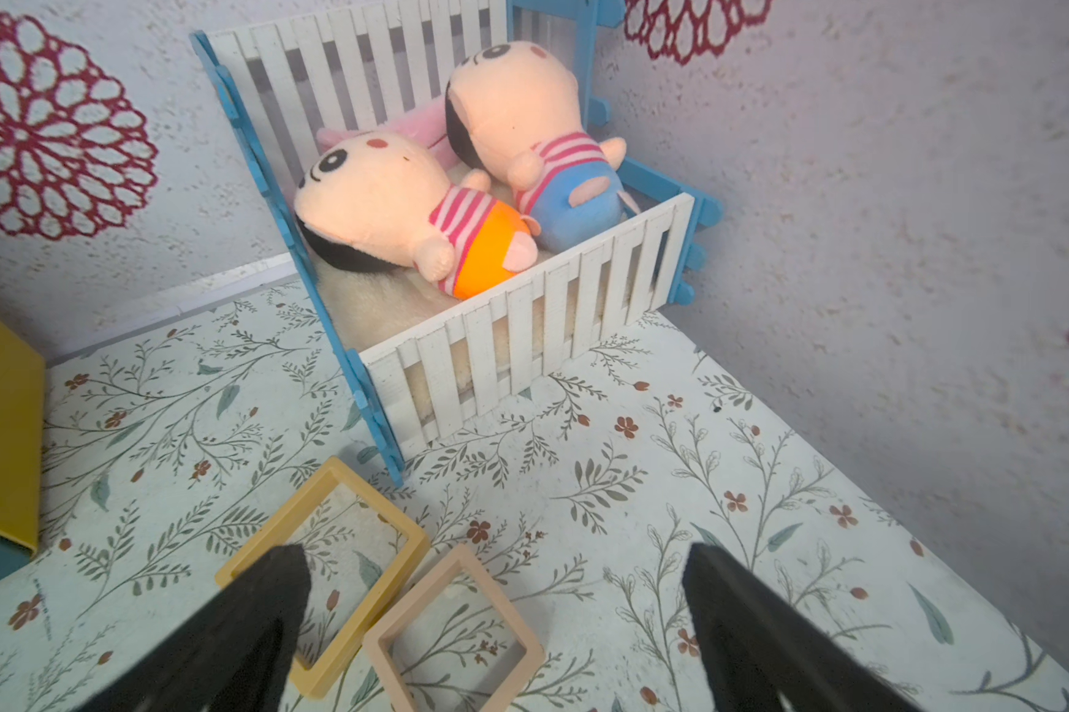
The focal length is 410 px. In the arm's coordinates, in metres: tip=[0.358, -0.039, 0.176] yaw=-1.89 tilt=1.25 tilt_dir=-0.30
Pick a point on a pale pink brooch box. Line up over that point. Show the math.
Pale pink brooch box: pixel (414, 594)
Spot straight below the gripper: (518, 681)
Gap right in the image ≈ -0.057 m
Gap up in the image ≈ 0.036 m
Image right, in the arm's axes = (cos(yaw), sin(yaw)) = (cos(-1.89), sin(-1.89)) = (-0.314, -0.949)
Image up, in the arm's axes = (-sin(yaw), cos(yaw)) = (0.949, -0.314)
Move = gap right * image right + gap up * image up = -0.057 * (-0.314, -0.949) + 0.036 * (0.949, -0.314) = (0.052, 0.043) m
Goal = tip + move = (0.358, -0.039) + (0.052, 0.043) = (0.410, 0.004) m
Distance to move = sqrt(0.052^2 + 0.043^2) = 0.067 m
Lined up before moving (within 0.02 m)? 0.067 >= 0.02, so no
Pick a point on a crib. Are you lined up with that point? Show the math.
Crib: pixel (523, 333)
Spot straight below the gripper: (518, 681)
Gap right in the image ≈ 0.011 m
Gap up in the image ≈ 0.177 m
Image right, in the arm's axes = (cos(yaw), sin(yaw)) = (cos(-1.89), sin(-1.89)) = (-0.314, -0.949)
Image up, in the arm's axes = (-sin(yaw), cos(yaw)) = (0.949, -0.314)
Move = gap right * image right + gap up * image up = 0.011 * (-0.314, -0.949) + 0.177 * (0.949, -0.314) = (0.165, -0.066) m
Goal = tip + move = (0.358, -0.039) + (0.165, -0.066) = (0.523, -0.105) m
Distance to move = sqrt(0.165^2 + (-0.066)^2) = 0.178 m
Lined up (within 0.02 m)? 0.178 >= 0.02, so no
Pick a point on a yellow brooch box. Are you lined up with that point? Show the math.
Yellow brooch box: pixel (379, 500)
Spot straight below the gripper: (518, 681)
Gap right in the image ≈ -0.086 m
Gap up in the image ≈ 0.085 m
Image right, in the arm's axes = (cos(yaw), sin(yaw)) = (cos(-1.89), sin(-1.89)) = (-0.314, -0.949)
Image up, in the arm's axes = (-sin(yaw), cos(yaw)) = (0.949, -0.314)
Move = gap right * image right + gap up * image up = -0.086 * (-0.314, -0.949) + 0.085 * (0.949, -0.314) = (0.108, 0.055) m
Goal = tip + move = (0.358, -0.039) + (0.108, 0.055) = (0.466, 0.016) m
Distance to move = sqrt(0.108^2 + 0.055^2) = 0.121 m
Lined up (within 0.02 m)? 0.121 >= 0.02, so no
